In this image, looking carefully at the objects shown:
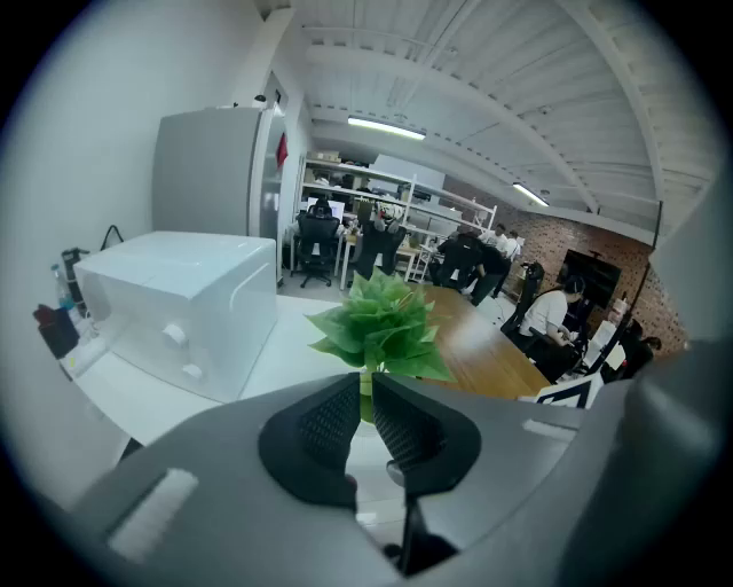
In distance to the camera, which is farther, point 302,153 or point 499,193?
point 499,193

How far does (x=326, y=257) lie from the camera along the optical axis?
229.8 centimetres

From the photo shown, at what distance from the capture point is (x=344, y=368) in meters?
0.411

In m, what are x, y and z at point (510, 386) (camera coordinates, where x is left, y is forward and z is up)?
(-0.486, 0.439, -0.326)

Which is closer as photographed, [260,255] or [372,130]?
[260,255]

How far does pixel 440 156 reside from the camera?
3.095 m

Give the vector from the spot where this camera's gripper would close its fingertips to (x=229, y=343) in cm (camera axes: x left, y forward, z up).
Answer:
(23.9, 13.2, -3.6)

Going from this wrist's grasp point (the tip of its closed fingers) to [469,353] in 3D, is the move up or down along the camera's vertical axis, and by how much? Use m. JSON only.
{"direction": "down", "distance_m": 0.186}

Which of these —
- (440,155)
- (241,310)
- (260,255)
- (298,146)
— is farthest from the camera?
(440,155)

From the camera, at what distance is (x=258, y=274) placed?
0.326 metres

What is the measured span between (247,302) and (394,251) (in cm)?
196.9

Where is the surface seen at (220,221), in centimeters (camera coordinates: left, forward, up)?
(59.3, 55.3, 28.0)

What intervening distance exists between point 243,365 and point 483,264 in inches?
122.02

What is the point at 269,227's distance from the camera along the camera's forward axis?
84.0 centimetres

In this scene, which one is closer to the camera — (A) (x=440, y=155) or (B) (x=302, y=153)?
(B) (x=302, y=153)

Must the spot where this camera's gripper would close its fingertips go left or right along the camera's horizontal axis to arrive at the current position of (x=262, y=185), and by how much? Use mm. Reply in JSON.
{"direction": "left", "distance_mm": 423}

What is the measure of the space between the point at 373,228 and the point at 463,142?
297.7 cm

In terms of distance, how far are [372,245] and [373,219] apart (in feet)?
1.016

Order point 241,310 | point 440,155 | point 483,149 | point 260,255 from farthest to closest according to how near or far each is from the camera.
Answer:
point 440,155
point 483,149
point 260,255
point 241,310

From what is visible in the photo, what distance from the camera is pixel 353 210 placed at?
3054 mm

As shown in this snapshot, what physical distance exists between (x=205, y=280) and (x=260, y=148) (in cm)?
61.5

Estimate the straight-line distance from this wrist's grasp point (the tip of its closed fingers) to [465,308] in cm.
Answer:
100.9

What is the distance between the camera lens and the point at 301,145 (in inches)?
89.59

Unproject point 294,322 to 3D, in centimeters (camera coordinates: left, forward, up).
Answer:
(22.7, 52.1, -10.2)

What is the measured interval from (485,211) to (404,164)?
86.69 inches

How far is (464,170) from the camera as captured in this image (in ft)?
10.629

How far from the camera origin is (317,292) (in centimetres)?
230.0
